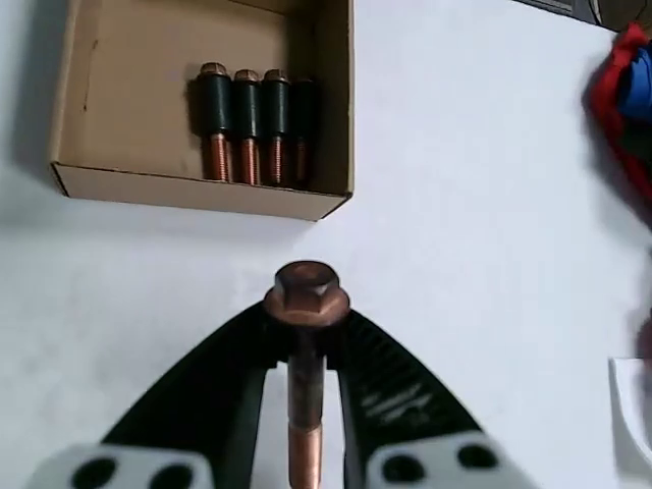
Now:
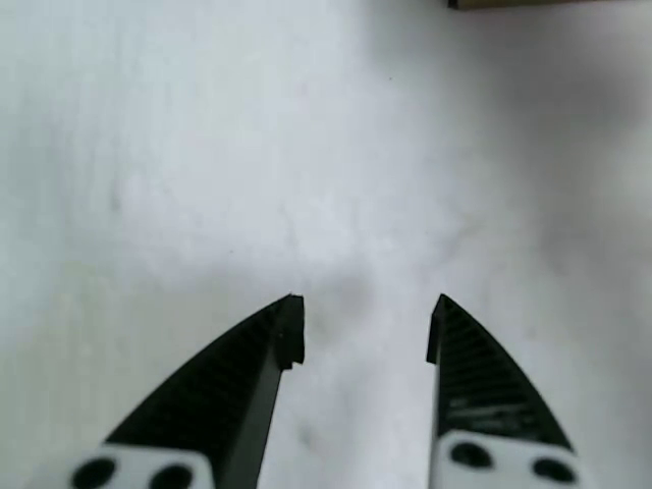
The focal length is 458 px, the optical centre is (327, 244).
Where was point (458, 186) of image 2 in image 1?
[63, 331]
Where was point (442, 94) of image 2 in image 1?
[64, 266]
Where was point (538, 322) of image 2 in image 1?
[98, 423]
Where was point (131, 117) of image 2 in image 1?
out of view
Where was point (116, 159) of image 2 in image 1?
out of view
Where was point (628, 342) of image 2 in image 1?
hidden
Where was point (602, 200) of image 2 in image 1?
[157, 344]
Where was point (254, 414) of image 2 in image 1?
on the gripper
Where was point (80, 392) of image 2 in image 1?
out of view
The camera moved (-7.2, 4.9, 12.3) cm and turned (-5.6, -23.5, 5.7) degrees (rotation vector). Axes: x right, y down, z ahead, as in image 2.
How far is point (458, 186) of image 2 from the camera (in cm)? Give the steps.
In image 1: (63, 331)
Lens distortion: small
Without the rotation = (63, 331) rotated by (5.6, 23.5, -5.7) degrees = (283, 290)
Disparity in x = 283 − 458 = -175 px
Pixels from centre = 283 − 327 = -44 px
Depth = (focal length × move right − pixels from centre × move ahead) ÷ disparity = (458 × (-7.2) − (-44) × 12.3) ÷ (-175) = (-3297.6 − (-541.2)) ÷ (-175) = -2756.4 ÷ (-175) = 15.8 cm
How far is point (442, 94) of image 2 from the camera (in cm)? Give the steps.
In image 1: (64, 266)
Lens distortion: small
Without the rotation = (64, 266) rotated by (5.6, 23.5, -5.7) degrees = (277, 235)
Disparity in x = 277 − 442 = -165 px
Pixels from centre = 277 − 327 = -50 px
Depth = (focal length × move right − pixels from centre × move ahead) ÷ disparity = (458 × (-7.2) − (-50) × 12.3) ÷ (-165) = (-3297.6 − (-615)) ÷ (-165) = -2682.6 ÷ (-165) = 16.3 cm
